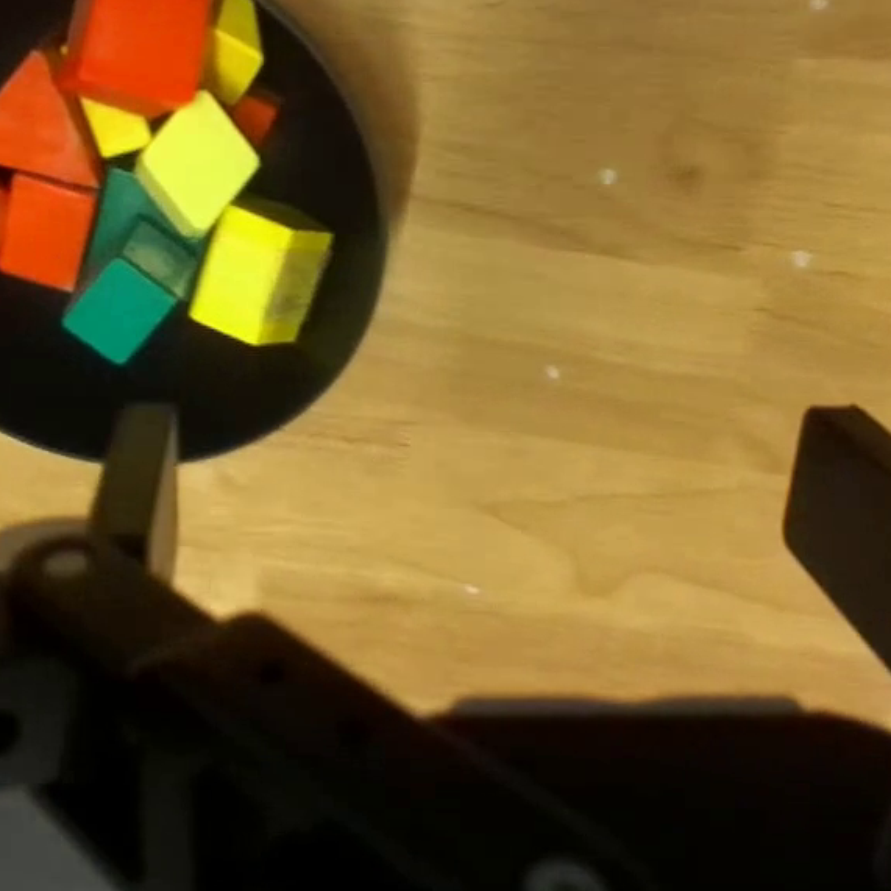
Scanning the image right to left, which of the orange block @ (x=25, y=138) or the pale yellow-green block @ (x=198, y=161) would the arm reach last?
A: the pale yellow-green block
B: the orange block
B
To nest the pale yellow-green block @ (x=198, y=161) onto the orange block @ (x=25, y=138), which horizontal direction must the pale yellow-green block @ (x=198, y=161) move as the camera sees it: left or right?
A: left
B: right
A
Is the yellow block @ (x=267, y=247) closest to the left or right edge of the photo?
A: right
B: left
B
